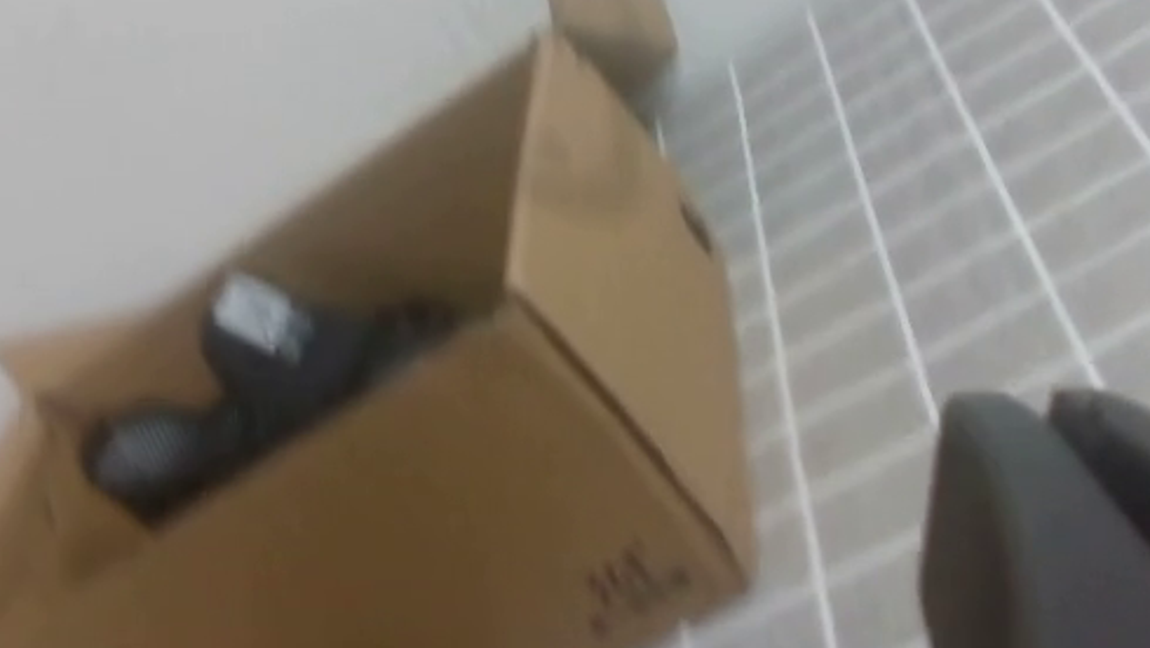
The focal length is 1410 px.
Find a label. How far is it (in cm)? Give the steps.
Position in the image: (254, 308)
Endpoints: (219, 294), (305, 337)
Span in the image = sqrt((305 - 219)^2 + (337 - 294)^2) = 96 px
Physical span: about 4.2 cm
Distance from the camera = focal length * physical span / span in the image = 1410 * 4.2 / 96 = 61.7 cm
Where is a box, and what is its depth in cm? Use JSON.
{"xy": [531, 501], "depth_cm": 43.5}
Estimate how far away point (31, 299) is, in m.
0.897
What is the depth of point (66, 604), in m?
0.469
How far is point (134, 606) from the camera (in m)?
0.468
